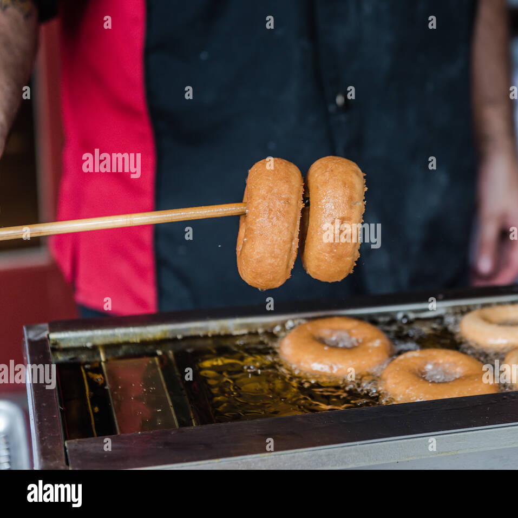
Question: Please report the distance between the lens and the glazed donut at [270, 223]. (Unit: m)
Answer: It's roughly 0.703 m from the lens.

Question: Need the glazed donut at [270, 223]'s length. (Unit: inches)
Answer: 3.3 in.

